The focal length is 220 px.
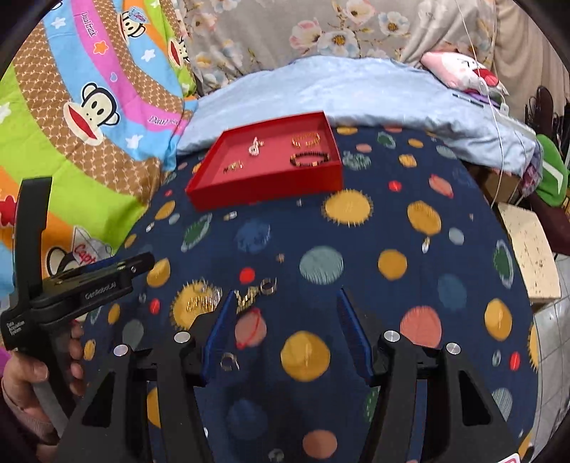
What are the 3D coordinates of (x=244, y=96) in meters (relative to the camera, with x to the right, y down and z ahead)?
(-0.163, -0.555, 0.715)

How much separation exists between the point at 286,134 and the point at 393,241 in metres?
0.356

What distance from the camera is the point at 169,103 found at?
1.989 ft

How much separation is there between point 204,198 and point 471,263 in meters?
0.386

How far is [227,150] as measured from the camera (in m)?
0.481

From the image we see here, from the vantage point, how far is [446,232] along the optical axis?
231mm

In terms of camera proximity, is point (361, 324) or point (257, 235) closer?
point (361, 324)

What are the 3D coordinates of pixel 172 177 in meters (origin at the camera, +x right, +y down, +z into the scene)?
(-0.287, -0.157, 0.489)

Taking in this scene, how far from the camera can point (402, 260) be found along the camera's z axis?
0.222 metres

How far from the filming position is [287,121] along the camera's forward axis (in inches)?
17.49

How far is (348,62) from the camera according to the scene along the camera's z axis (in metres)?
0.817

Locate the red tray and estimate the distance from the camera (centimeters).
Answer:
[263, 190], 31.4 centimeters

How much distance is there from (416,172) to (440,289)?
0.211 m

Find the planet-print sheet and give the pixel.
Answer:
(409, 221)

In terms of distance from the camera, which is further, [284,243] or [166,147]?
[166,147]

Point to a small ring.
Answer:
[229, 361]

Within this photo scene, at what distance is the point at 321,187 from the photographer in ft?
1.004

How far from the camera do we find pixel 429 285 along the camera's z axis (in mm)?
196

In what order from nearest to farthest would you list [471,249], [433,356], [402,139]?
[433,356], [471,249], [402,139]

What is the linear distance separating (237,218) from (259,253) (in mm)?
77

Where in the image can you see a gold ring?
(265,283)

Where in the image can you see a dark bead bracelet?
(307, 159)
